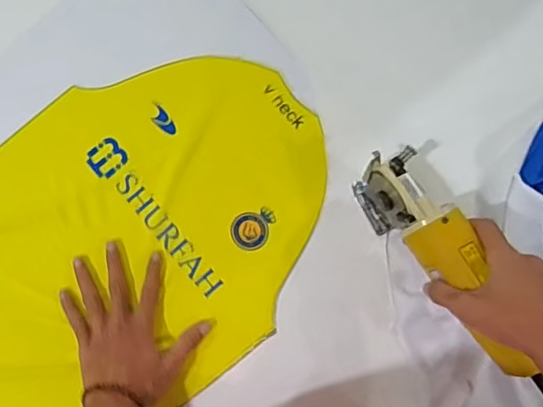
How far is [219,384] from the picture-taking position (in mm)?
576

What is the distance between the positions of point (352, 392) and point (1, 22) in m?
0.587

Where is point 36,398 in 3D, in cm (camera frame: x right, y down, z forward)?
(-24.9, 20.7, 52.5)

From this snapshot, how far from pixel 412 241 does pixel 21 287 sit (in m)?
0.413

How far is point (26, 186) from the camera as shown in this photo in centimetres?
55.8

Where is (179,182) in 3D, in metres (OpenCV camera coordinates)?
(-0.109, -0.023, 0.599)

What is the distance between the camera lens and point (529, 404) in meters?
0.616

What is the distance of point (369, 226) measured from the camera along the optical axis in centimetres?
62.7

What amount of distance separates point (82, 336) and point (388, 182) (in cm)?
35.7

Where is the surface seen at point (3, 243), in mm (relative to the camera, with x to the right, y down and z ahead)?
(-298, 44, 545)

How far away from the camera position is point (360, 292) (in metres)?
0.609

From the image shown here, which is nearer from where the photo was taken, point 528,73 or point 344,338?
point 344,338

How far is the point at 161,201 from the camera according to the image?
589 mm

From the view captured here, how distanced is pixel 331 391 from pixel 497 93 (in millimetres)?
408

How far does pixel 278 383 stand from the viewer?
1.946 ft

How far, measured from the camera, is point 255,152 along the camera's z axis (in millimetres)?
621

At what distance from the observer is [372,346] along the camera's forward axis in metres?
0.606

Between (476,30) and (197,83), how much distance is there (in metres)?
0.355

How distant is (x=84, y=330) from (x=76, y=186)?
15.9 centimetres
